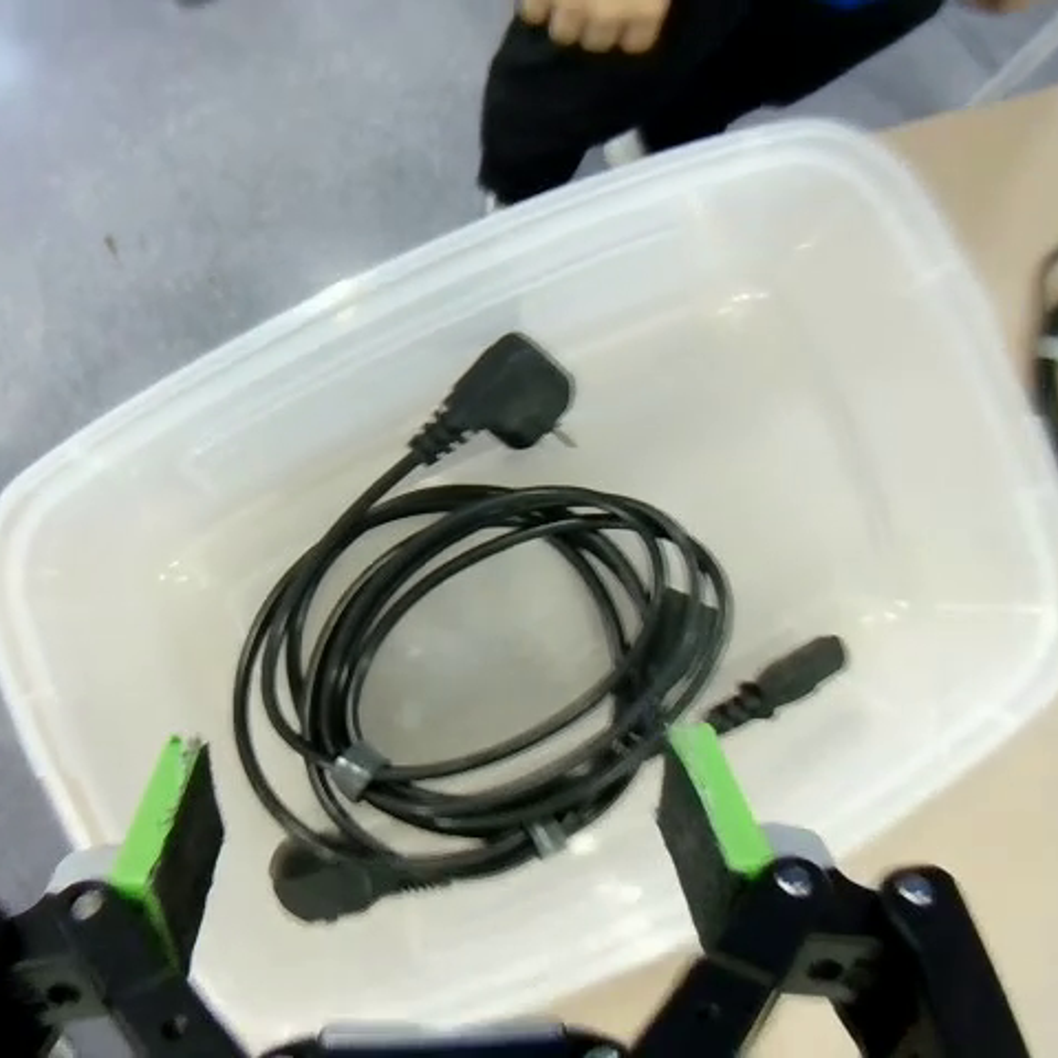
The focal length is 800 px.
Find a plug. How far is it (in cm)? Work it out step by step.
Location: (514, 395)
Opposite edges: (458, 381), (525, 448)
Apparent size = √((525 − 458)² + (448 − 381)²) = 95 px
True size ≈ 3.4 cm
Distance = focal length × true size ÷ apparent size = 800 × 3.4 ÷ 95 = 28.6 cm
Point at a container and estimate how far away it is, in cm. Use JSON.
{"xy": [763, 309], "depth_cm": 30.9}
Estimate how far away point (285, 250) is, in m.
1.256
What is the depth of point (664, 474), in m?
0.320
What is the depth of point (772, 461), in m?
0.318
